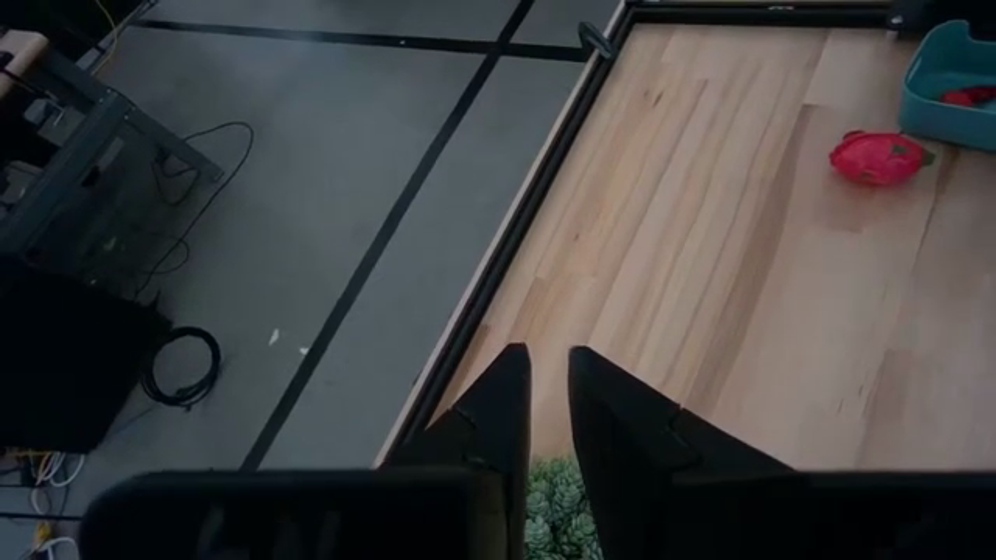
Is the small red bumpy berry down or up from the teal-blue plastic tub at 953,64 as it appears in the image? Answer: Down.
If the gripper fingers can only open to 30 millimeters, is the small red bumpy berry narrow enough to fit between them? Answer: No.
